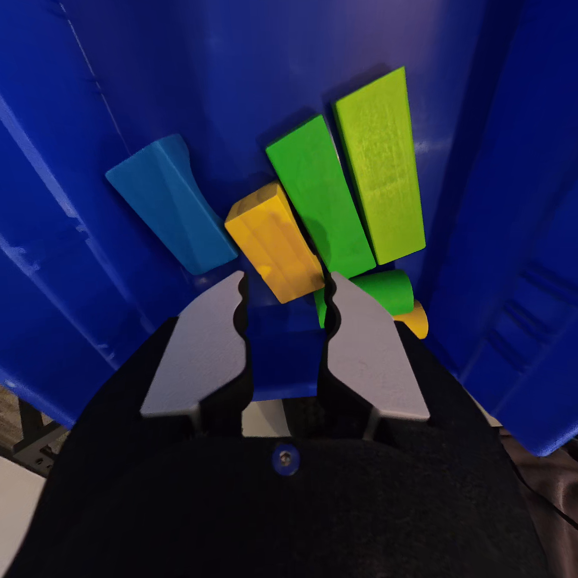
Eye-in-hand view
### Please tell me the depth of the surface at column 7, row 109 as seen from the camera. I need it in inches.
Approximately 3.0 inches.

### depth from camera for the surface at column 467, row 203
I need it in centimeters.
Estimated at 14.3 centimeters.

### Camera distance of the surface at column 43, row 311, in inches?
Approximately 3.3 inches.

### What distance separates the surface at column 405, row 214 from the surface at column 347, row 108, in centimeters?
approx 6.2 centimeters

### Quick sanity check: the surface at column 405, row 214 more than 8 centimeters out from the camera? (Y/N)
Y

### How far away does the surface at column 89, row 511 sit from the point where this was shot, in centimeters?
Somewhere near 4.2 centimeters.

